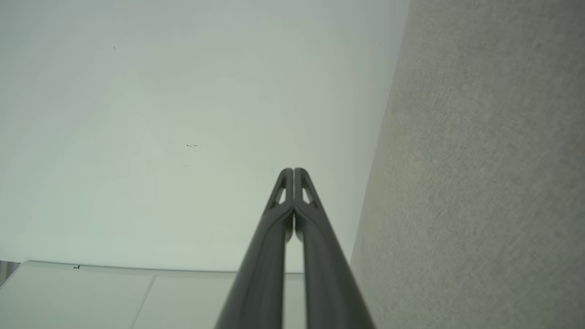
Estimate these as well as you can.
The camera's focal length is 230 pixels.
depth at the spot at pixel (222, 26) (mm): 511
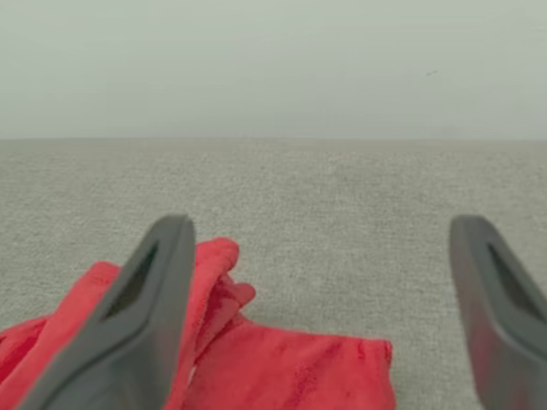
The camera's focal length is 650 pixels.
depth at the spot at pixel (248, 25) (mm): 649
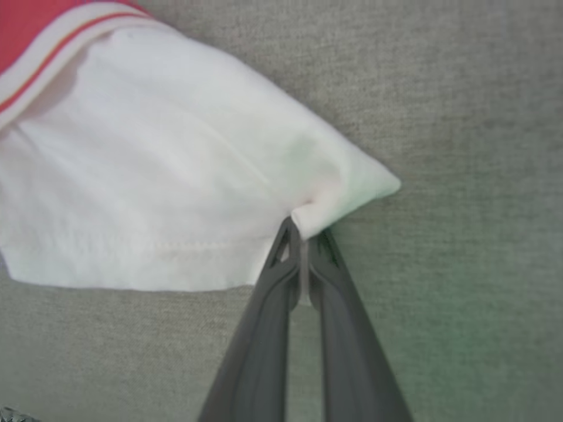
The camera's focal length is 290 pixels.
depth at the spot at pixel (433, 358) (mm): 94
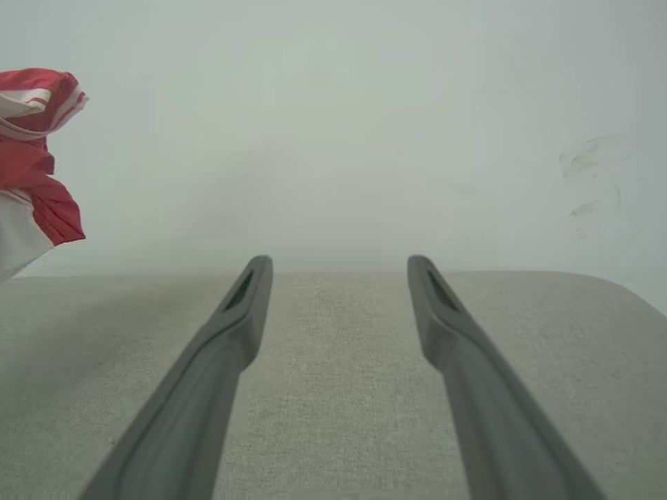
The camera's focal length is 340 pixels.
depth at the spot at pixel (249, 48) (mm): 526
